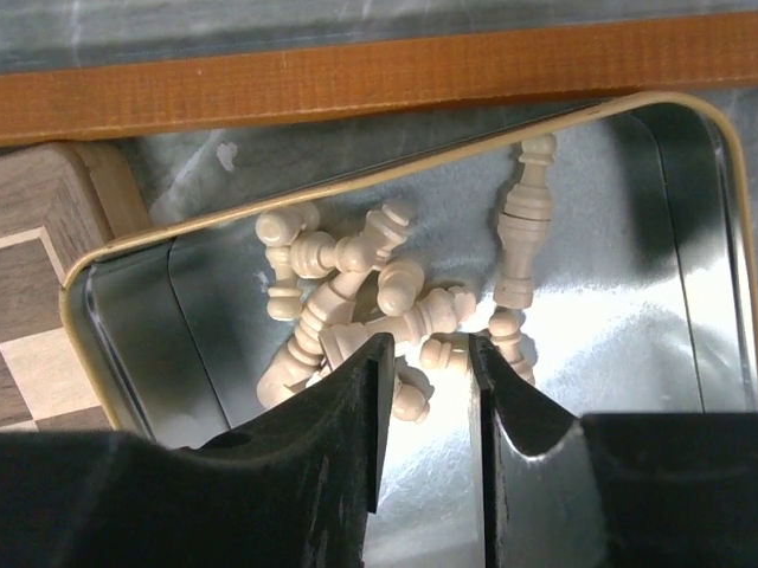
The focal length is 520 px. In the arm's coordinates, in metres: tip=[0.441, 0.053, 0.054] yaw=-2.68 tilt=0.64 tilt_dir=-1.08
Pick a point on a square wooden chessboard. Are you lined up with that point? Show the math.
Square wooden chessboard: at (37, 206)
Going straight down, the gripper lands at: (435, 316)
Offset right in the picture ≈ -0.127 m
Offset up in the picture ≈ 0.039 m
Picture right, in the arm's axes = (cos(yaw), sin(yaw)) = (cos(-2.68), sin(-2.68)) = (-0.895, -0.445)
Picture up, in the arm's axes = (-sin(yaw), cos(yaw)) = (0.445, -0.895)
Move = offset right · picture right + offset up · picture up = -0.127 · (-0.895, -0.445) + 0.039 · (0.445, -0.895) = (0.131, 0.022) m
Goal = tip + move = (0.441, 0.053) + (0.131, 0.022) = (0.572, 0.075) m
Length of the move = √(0.131² + 0.022²) = 0.133 m
Lined up (within 0.02 m)? 0.133 ≥ 0.02, so no
